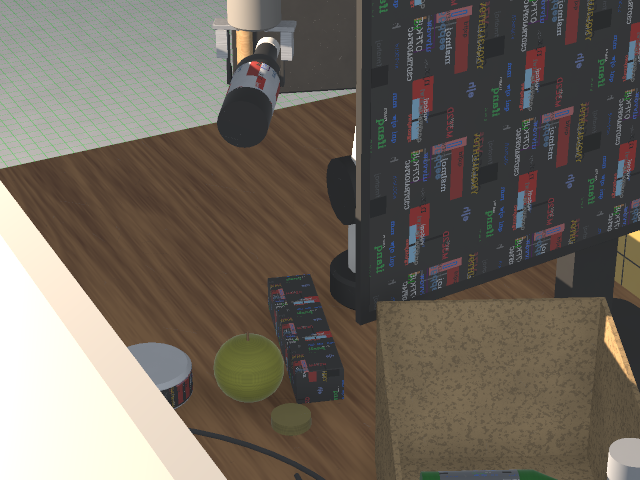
Please report the distance between the lens and the box at x=305, y=339. (Unit: feet)
5.1 feet
Compare the depth of the cap at x=291, y=419 and the bottle at x=251, y=96; which is closer to the camera?
the cap
The spot at x=593, y=203 — depth? (Unit: feet)
4.8 feet
How far is it from the box at x=305, y=339 over to the cap at x=291, y=419? (Unit: feet)
0.3 feet
Can you tell me which is farther away, the spot at x=322, y=203 or the spot at x=302, y=101?
the spot at x=302, y=101
what is distance of the spot at x=481, y=325 to the camera
(Unit: feet)
4.5 feet
